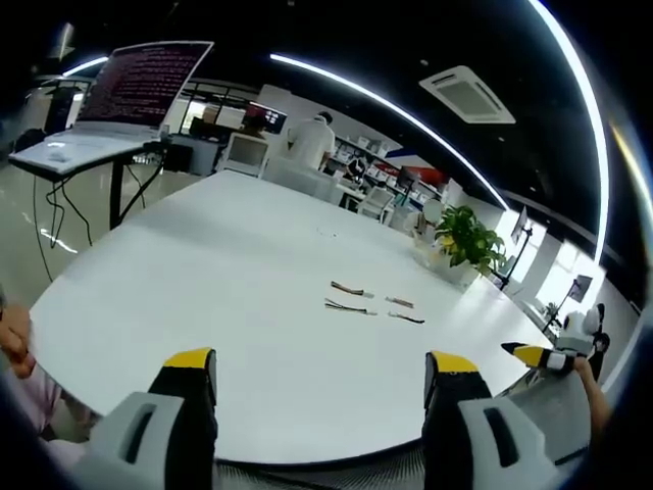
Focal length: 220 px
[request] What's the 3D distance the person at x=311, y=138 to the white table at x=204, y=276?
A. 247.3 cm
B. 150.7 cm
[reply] A
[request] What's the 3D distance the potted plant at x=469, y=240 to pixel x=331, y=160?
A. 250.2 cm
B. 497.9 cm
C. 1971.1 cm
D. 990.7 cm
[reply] B
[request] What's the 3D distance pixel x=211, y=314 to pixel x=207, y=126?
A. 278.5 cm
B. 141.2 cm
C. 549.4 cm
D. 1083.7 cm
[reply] C
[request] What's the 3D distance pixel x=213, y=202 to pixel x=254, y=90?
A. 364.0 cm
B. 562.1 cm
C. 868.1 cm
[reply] B
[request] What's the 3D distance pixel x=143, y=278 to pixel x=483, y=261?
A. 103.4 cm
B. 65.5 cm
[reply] A
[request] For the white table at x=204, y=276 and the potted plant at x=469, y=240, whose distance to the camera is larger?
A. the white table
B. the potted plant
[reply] B
